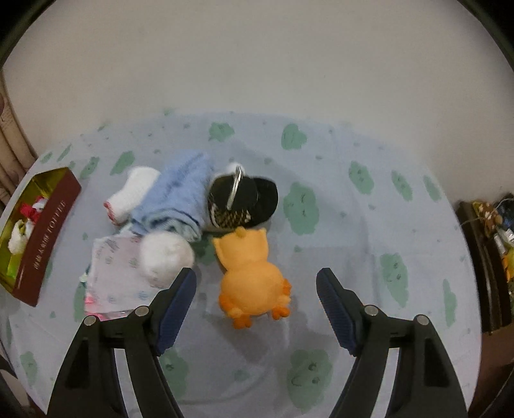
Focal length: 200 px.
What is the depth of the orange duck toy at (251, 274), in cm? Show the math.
Actual size ≈ 4.7 cm
Edges: (220, 283), (277, 268)
Size in the image = √((277 - 220)² + (283 - 268)²) = 59 px
Depth = focal length · actual size / size in the image = 200 · 4.7 / 59 = 15.9 cm
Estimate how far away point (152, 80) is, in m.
0.294
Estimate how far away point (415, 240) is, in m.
0.213
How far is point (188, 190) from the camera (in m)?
0.173
